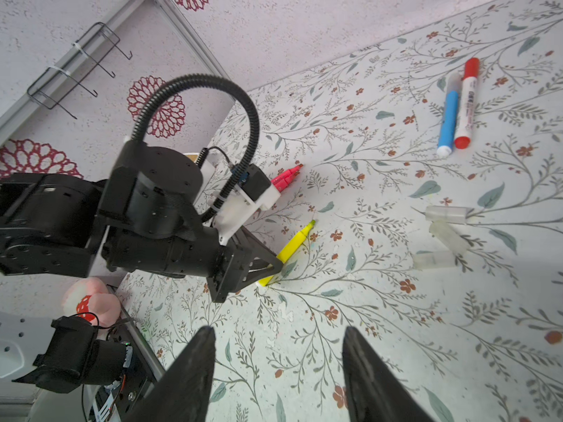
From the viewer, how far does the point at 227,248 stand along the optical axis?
0.27 metres

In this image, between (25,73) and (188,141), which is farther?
(188,141)

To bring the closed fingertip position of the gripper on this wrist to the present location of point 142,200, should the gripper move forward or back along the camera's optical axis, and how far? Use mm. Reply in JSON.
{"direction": "forward", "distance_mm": 86}

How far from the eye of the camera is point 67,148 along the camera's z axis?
0.58 m

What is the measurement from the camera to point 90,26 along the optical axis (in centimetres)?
58.8

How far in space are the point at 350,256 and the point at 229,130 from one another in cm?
57.3

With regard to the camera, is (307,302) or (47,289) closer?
(307,302)

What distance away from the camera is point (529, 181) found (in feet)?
0.78

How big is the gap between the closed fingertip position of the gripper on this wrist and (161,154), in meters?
0.18

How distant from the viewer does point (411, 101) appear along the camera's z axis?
1.222 feet

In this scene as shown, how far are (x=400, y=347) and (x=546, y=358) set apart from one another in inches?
3.87

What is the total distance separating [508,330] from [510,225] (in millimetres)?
91

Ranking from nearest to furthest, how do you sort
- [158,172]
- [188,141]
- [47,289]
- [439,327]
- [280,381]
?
[158,172] → [439,327] → [280,381] → [47,289] → [188,141]

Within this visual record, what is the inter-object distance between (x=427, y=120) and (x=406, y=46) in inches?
8.02

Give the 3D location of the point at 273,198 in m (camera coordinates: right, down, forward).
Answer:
(-0.010, -0.014, 0.291)

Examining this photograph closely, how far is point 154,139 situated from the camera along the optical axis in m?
0.73

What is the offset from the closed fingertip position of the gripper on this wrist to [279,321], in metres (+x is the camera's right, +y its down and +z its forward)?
(-0.001, 0.089, 0.221)

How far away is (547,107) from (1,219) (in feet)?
1.72

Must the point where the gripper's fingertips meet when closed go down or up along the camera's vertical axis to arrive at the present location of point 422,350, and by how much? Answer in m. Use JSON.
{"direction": "down", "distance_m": 0.071}

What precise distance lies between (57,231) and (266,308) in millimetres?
246

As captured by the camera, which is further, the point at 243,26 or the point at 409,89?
the point at 243,26

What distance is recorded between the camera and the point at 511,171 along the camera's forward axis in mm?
249

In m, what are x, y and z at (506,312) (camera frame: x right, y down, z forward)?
(0.188, 0.079, 0.202)

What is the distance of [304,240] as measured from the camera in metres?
0.36

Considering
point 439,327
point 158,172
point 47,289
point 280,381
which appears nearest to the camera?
point 158,172

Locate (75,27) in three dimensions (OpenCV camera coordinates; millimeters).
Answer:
(-513, -429, 570)

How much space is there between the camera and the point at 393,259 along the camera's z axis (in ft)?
0.90
